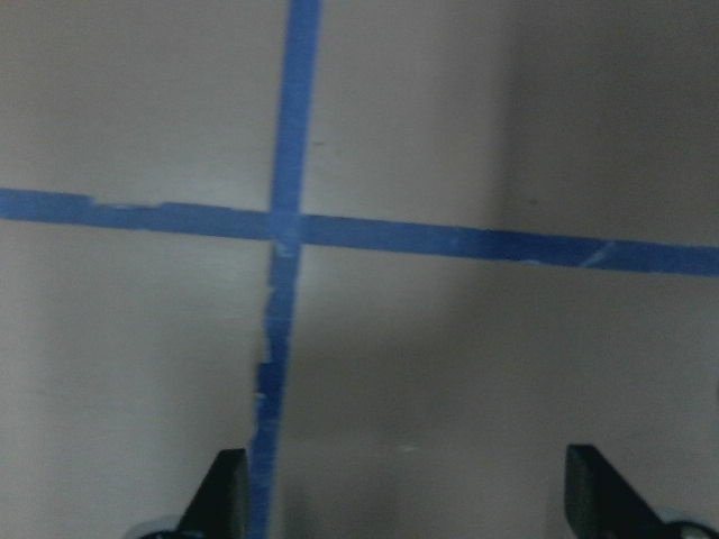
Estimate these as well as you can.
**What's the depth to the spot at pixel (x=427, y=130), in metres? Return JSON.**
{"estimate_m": 0.166}

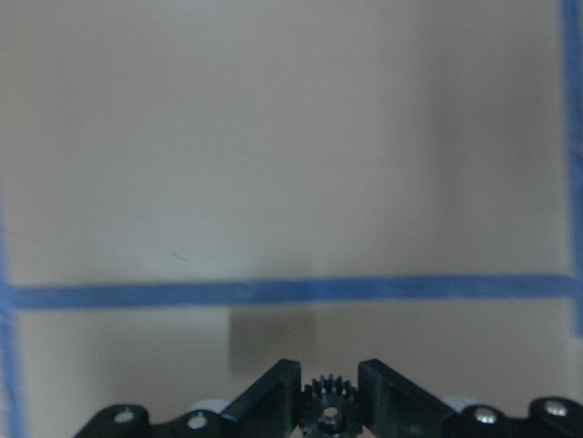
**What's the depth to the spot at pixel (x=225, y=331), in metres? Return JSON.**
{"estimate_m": 0.188}

